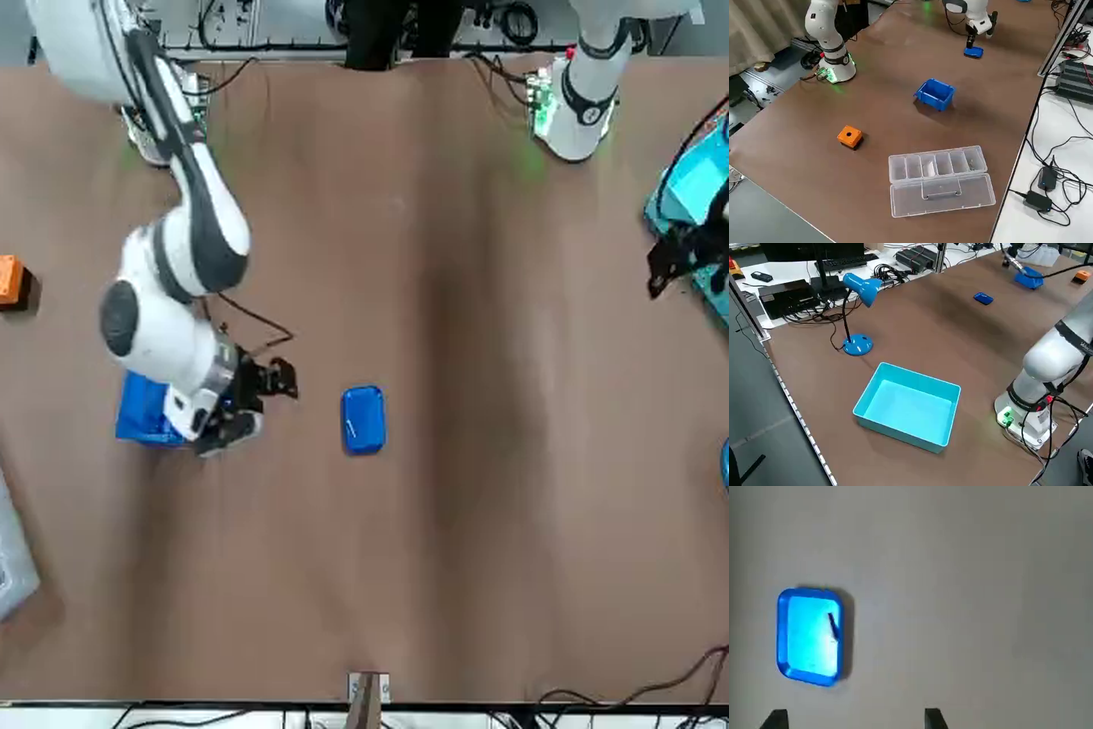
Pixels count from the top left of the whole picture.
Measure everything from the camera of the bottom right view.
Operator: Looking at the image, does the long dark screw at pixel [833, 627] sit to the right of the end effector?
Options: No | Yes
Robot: No
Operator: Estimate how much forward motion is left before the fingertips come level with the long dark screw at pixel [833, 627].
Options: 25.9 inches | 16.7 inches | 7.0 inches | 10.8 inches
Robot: 7.0 inches
